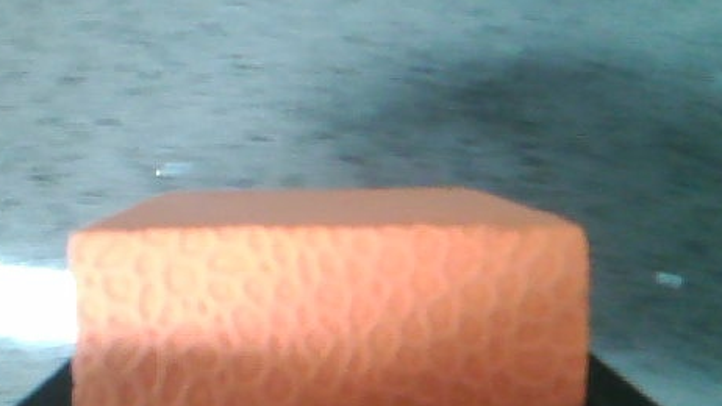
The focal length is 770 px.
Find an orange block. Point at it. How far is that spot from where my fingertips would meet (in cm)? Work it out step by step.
Where the fingertips would meet: pixel (341, 377), depth: about 11.7 cm
Orange block: pixel (343, 372), depth: about 8.8 cm
Ahead = object depth - fingertip depth = 8.8 - 11.7 = -2.9 cm
Right of the fingertips: about -0.1 cm
Down from the fingertips: about -0.8 cm
Distance = sqrt(ahead^2 + right^2 + down^2) = sqrt((-2.9)^2 + (-0.1)^2 + (-0.8)^2) = 3.0 cm
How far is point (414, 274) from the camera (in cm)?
8.8
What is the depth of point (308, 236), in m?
0.090
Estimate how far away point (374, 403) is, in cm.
8.8
